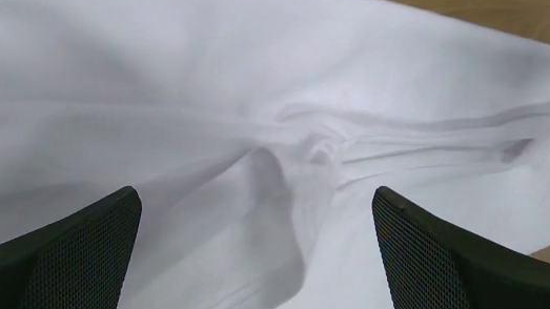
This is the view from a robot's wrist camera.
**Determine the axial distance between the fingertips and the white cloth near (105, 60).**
0.048 meters forward.

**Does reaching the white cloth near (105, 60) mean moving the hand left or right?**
From what I can see, left.

